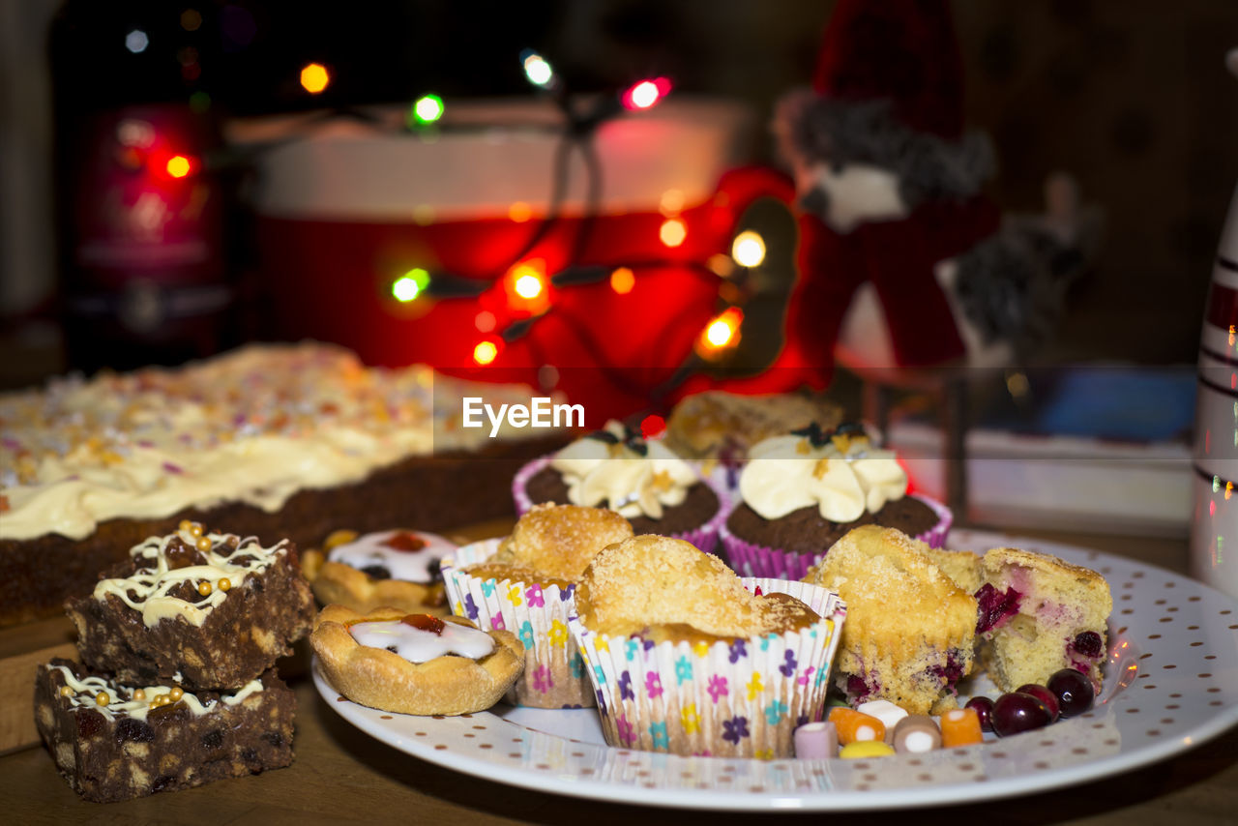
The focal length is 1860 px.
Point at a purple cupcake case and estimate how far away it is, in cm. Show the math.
Location: (804, 561)
Endpoints: (729, 561), (952, 521)
Size in pixels = √((952 − 729)² + (561 − 521)²) = 227 px
Real size ≈ 6.9 cm
Depth = focal length × real size / size in pixels = 1860 × 6.9 / 227 = 56.5 cm
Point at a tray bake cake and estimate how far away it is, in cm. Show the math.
Location: (159, 731)
Endpoints: (35, 723), (292, 733)
Size in pixels = √((292 − 35)² + (733 − 723)²) = 257 px
Real size ≈ 6.8 cm
Depth = focal length × real size / size in pixels = 1860 × 6.8 / 257 = 49.2 cm
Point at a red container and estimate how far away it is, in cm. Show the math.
Location: (489, 232)
Endpoints: (259, 235), (786, 194)
Size in pixels = √((786 − 259)² + (235 − 194)²) = 529 px
Real size ≈ 22.1 cm
Depth = focal length × real size / size in pixels = 1860 × 22.1 / 529 = 77.7 cm
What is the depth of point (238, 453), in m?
0.629
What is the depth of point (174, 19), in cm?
75.3
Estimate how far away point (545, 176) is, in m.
0.756
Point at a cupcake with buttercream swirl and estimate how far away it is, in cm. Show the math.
Location: (820, 500)
Endpoints: (723, 525), (944, 506)
Size in pixels = √((944 − 723)² + (525 − 506)²) = 222 px
Real size ≈ 6.7 cm
Depth = focal length × real size / size in pixels = 1860 × 6.7 / 222 = 56.1 cm
